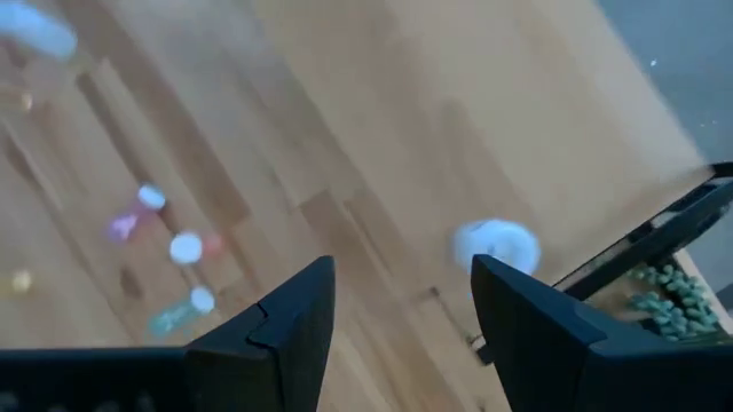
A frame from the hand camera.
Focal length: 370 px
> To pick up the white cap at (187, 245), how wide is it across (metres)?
About 0.03 metres
